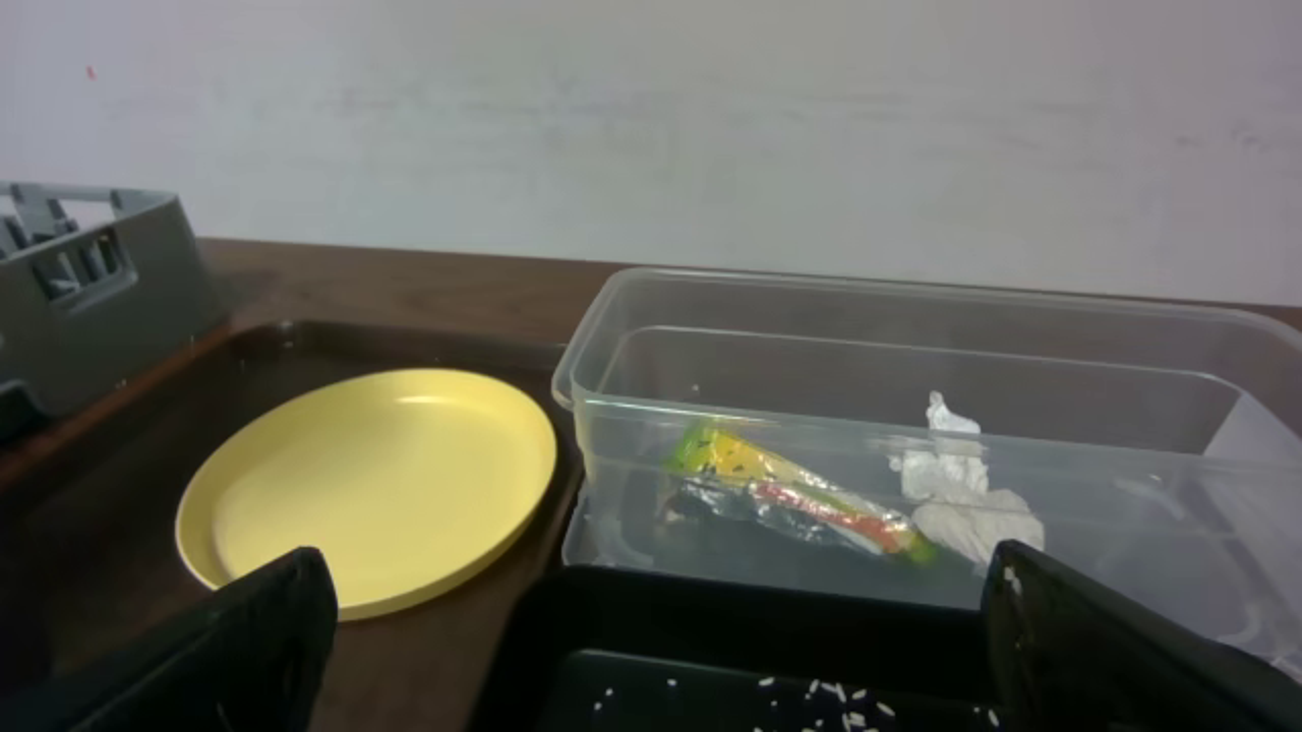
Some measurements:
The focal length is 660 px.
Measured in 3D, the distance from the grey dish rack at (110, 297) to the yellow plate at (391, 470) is 265 millimetres.
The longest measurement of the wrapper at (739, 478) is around 110 millimetres.
